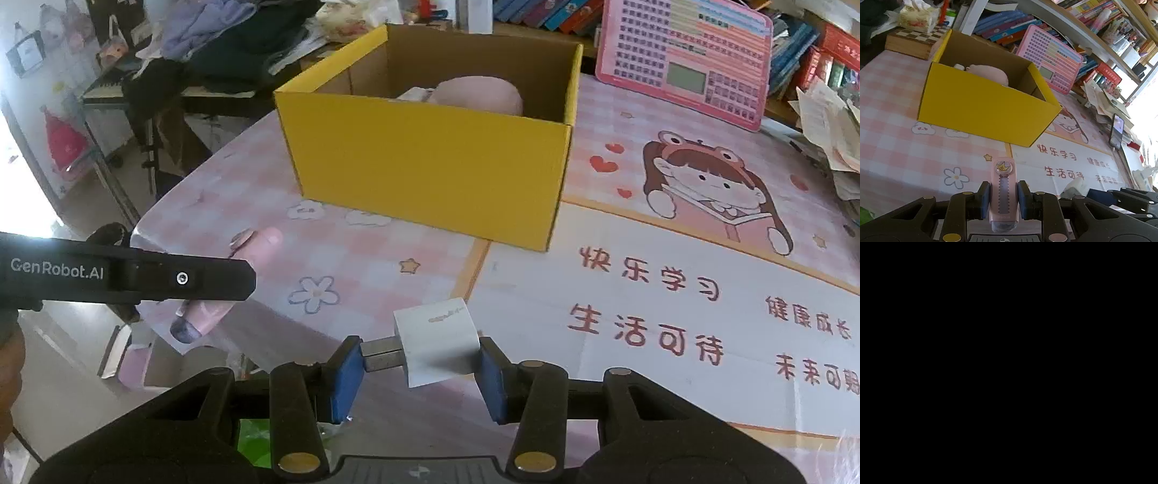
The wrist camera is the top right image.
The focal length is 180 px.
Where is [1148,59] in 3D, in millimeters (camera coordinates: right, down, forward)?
(826, -399, 801)

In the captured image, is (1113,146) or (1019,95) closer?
(1019,95)

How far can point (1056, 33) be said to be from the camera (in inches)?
29.57

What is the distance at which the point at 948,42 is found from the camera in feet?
1.32

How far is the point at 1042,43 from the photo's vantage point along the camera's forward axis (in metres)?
0.72

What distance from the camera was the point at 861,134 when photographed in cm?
21.3

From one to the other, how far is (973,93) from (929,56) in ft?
0.93

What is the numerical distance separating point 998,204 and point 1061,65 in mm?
779

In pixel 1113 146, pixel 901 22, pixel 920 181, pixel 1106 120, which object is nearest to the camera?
pixel 920 181

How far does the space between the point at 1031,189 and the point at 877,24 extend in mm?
602

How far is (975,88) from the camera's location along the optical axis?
0.891 ft

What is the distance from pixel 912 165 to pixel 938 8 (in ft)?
1.67

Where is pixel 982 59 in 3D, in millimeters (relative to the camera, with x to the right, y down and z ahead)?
(-67, -160, 450)

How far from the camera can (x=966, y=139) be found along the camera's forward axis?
32.2 centimetres

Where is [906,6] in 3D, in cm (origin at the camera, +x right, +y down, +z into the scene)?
(-30.3, -35.9, 40.3)

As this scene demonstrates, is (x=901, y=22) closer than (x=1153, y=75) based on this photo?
Yes

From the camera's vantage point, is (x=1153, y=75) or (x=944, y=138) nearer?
(x=944, y=138)

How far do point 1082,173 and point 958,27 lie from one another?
712 millimetres

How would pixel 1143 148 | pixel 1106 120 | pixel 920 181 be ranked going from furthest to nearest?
pixel 1143 148
pixel 1106 120
pixel 920 181

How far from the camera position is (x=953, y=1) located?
0.66 m

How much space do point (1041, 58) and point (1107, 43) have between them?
0.35 meters

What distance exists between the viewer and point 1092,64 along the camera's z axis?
0.87m

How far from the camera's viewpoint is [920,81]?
37.8cm
